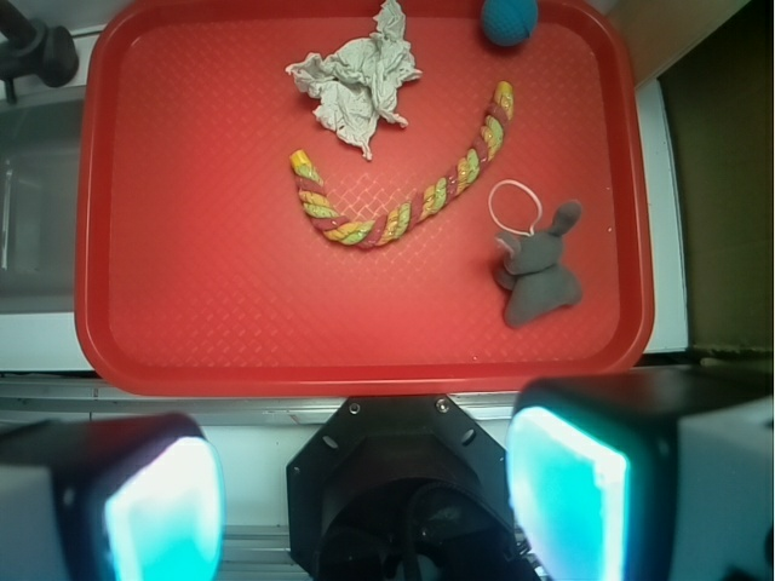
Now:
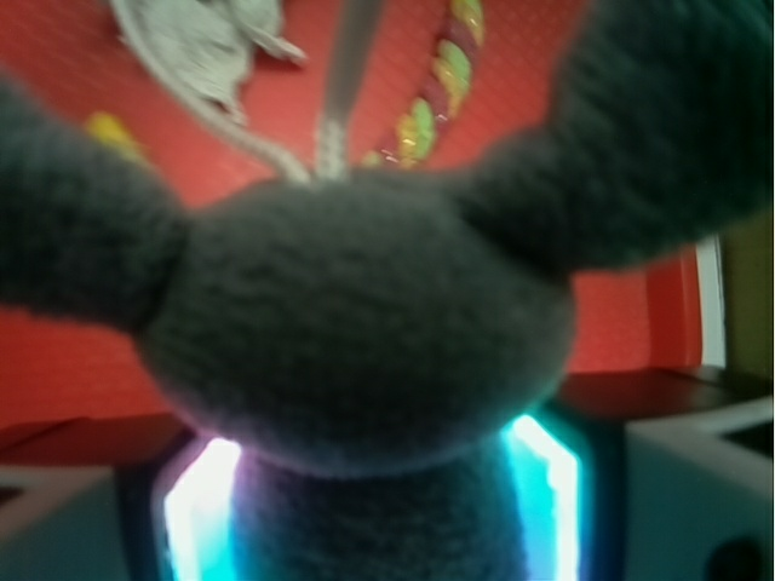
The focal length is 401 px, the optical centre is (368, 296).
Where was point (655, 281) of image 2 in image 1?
[624, 267]
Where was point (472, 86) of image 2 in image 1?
[505, 142]
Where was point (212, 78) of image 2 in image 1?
[357, 134]
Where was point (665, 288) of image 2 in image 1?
[630, 272]
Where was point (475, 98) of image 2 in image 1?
[506, 149]
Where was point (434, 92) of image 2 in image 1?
[481, 146]
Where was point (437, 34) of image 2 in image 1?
[486, 111]
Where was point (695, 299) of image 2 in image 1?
[649, 279]
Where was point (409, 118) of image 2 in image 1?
[466, 160]
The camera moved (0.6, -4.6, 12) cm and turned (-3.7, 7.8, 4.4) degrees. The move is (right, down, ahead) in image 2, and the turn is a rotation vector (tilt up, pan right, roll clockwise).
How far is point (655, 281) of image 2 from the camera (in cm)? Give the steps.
In image 1: (624, 267)
Lens distortion: too large to triangulate
Depth by eye ≈ 18.7 cm
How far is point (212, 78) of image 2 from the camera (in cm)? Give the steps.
In image 1: (357, 134)
Lens distortion: too large to triangulate
Depth by eye ≈ 15.0 cm
